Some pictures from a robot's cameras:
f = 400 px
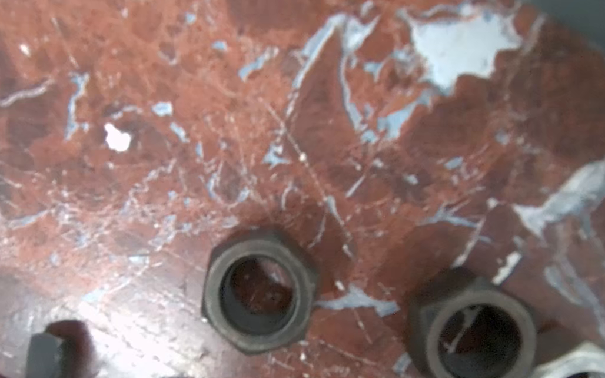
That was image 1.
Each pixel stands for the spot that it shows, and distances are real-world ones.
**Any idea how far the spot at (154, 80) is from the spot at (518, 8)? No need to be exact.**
79 mm.

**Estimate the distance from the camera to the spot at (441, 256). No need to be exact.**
93 mm.

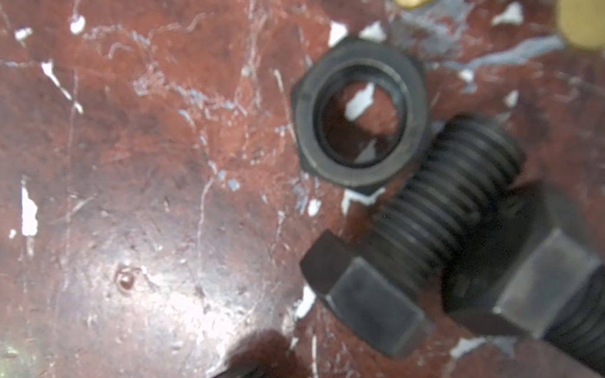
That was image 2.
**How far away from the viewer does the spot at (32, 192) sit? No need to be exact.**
98 mm.

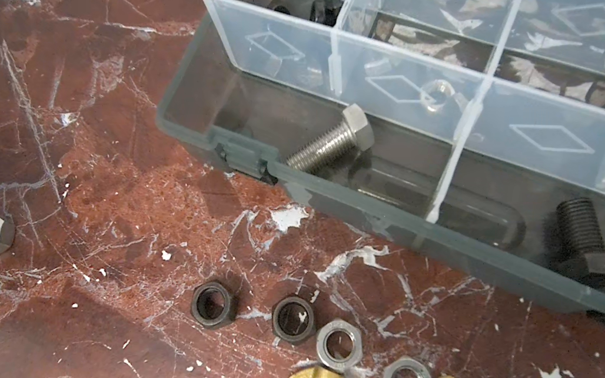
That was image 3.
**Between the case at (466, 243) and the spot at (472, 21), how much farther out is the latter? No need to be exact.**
76 mm.

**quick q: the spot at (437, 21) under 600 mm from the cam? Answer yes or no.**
Yes.

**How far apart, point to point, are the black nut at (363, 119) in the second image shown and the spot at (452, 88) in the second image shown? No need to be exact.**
18 mm.

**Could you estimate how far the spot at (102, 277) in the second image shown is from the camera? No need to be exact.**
96 mm.

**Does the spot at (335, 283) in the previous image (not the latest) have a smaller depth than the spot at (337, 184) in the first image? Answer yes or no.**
Yes.

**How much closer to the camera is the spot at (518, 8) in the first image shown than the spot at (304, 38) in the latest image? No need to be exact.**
123 mm.

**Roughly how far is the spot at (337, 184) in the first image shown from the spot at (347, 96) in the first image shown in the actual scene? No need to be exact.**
18 mm.

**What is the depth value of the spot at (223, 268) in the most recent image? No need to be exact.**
231 mm.

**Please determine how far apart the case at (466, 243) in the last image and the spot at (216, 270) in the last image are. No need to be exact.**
136 mm.

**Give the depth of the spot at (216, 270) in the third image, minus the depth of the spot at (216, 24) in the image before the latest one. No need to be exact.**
142 mm.

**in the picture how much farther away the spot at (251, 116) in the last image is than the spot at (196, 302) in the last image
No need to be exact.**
50 mm.

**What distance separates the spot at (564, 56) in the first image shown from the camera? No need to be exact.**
92 mm.

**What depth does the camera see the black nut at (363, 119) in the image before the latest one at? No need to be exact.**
86 mm.

